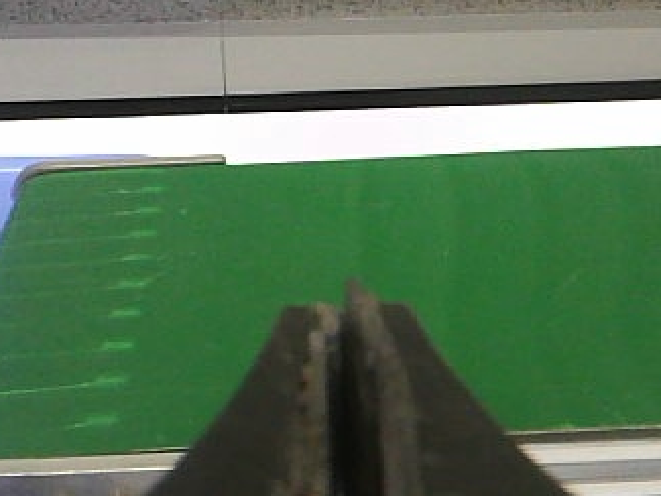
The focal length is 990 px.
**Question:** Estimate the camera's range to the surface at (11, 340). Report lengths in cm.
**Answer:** 30.7

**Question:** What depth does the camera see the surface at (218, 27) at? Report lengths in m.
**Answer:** 0.560

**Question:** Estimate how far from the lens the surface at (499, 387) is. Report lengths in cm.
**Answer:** 28.3

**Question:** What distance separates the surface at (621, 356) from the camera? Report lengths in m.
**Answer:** 0.293

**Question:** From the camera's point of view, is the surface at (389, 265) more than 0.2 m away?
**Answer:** yes

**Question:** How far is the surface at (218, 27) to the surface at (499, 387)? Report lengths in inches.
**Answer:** 13.4

